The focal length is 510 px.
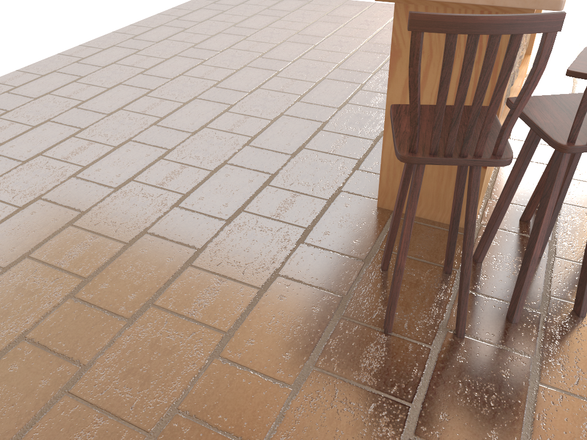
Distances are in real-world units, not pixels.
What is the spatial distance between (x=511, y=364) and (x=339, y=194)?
54.4 inches

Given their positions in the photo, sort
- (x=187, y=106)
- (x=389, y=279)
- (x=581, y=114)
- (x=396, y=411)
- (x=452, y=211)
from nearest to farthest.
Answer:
1. (x=581, y=114)
2. (x=396, y=411)
3. (x=452, y=211)
4. (x=389, y=279)
5. (x=187, y=106)

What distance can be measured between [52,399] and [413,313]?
152cm

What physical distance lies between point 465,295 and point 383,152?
0.97 meters

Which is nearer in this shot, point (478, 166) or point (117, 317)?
point (478, 166)

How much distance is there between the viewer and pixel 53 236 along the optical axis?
278cm

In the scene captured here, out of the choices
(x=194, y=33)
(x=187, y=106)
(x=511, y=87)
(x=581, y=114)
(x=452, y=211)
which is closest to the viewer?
(x=581, y=114)

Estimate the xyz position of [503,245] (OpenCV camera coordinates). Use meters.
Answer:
(1.08, 0.13, 2.62)

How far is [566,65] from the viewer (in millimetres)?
4649

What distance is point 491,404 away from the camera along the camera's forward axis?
1.89 m

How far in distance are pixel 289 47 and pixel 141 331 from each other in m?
3.83

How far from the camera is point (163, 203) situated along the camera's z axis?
3.02 metres

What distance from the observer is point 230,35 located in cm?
565

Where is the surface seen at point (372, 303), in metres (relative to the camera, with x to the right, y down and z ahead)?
(0.36, 0.38, 2.32)

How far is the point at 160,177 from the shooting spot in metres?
3.25

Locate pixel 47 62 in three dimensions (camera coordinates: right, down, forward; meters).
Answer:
(-2.46, -1.58, 5.09)

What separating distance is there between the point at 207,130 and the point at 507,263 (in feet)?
7.49

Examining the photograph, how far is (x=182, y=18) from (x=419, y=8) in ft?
15.5

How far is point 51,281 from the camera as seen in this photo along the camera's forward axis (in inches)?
98.4

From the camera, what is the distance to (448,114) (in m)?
1.93

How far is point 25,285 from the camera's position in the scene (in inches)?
97.6

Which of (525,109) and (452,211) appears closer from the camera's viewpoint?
(525,109)

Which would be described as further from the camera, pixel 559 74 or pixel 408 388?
pixel 559 74
